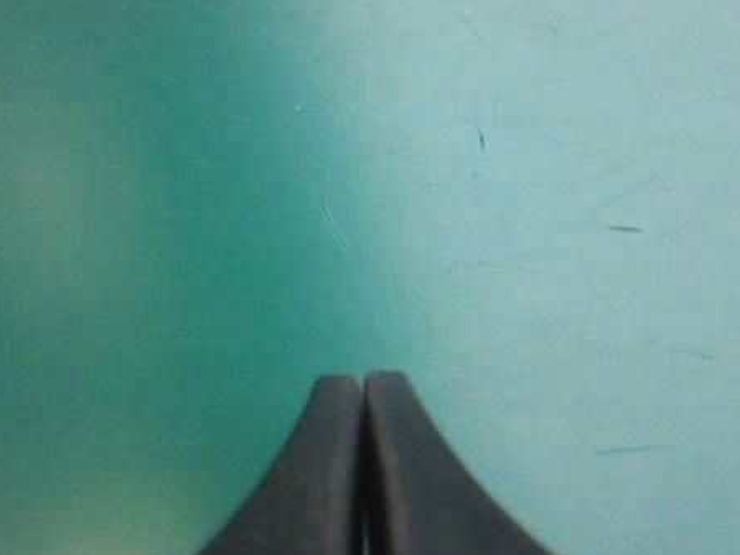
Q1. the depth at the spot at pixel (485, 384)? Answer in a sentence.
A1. It's about 0.231 m away.

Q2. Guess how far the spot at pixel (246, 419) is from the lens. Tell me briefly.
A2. Maybe 0.236 m.

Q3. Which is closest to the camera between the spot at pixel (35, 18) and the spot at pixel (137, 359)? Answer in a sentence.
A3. That would be the spot at pixel (137, 359).

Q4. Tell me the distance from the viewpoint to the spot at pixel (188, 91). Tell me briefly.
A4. Somewhere near 0.274 m.

